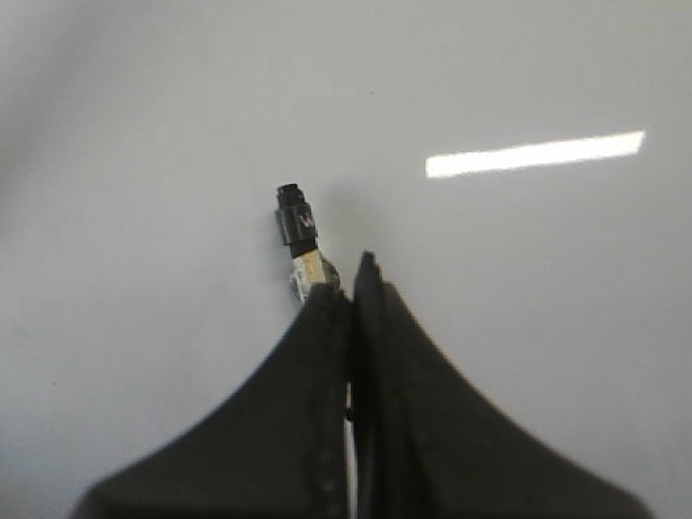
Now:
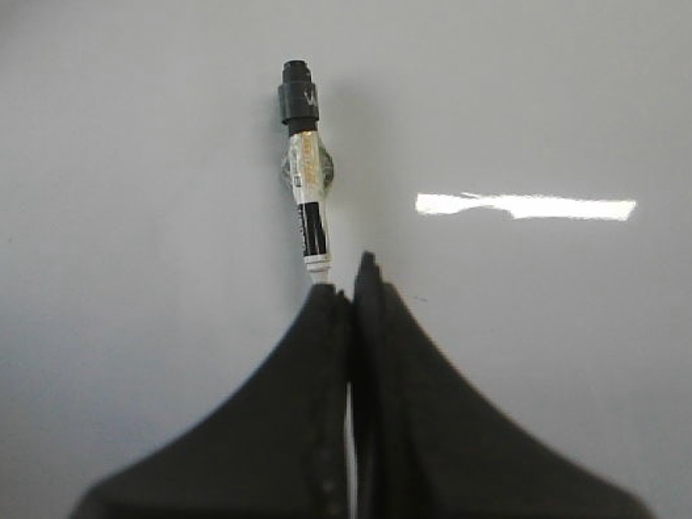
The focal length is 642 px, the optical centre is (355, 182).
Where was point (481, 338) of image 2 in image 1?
hidden
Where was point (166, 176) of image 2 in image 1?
[184, 305]
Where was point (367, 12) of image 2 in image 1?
[347, 119]
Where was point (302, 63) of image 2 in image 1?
[294, 186]
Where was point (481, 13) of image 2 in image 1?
[456, 104]
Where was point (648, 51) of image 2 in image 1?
[621, 119]
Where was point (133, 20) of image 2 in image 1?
[129, 160]
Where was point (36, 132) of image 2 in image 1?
[57, 281]
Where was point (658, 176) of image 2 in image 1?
[646, 240]
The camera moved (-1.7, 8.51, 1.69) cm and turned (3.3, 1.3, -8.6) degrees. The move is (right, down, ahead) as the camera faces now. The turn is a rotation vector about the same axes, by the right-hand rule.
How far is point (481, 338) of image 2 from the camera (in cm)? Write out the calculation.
Same point in image 1: hidden, so can't triangulate
Estimated depth: about 36.1 cm
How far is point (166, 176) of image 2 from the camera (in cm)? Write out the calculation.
Same point in image 1: (184, 305)
Lens distortion: small
Without the rotation = (184, 305) rotated by (-3.3, -1.3, 8.6) degrees = (147, 316)
Shift in y = 316 - 176 = 140 px
Pixels from centre = 316 - 182 = 134 px
Depth = (focal length * move down - pixels from centre * move ahead) / shift = (642 * 8.51 - 134 * 1.69) / 140 = (5463.42 - 226.46) / 140 = 5236.96 / 140 = 37.4 cm
